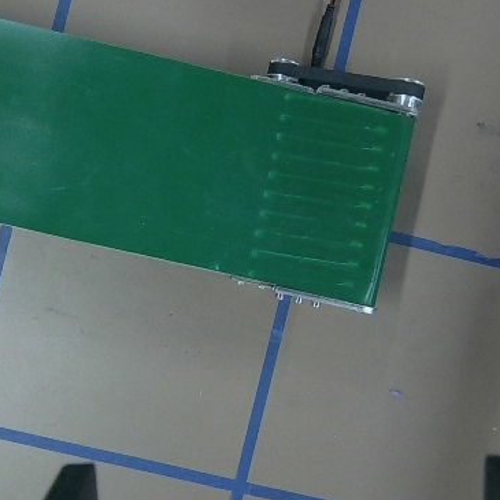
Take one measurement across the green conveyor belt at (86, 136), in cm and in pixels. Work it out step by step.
Physical span ≈ 14.5 cm
Edges: (64, 236), (107, 46)
Apparent span = √((107 − 64)² + (236 − 46)²) = 195 px
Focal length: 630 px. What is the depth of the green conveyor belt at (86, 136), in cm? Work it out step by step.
Distance from the camera = focal length × physical span ÷ apparent span = 630 × 14.5 ÷ 195 = 46.8 cm
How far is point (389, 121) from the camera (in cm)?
47.4
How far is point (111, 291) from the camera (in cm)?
53.8
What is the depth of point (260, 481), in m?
0.541
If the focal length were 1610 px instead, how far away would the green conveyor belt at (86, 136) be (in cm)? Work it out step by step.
Distance from the camera = focal length × physical span ÷ apparent span = 1610 × 14.5 ÷ 195 = 119.7 cm
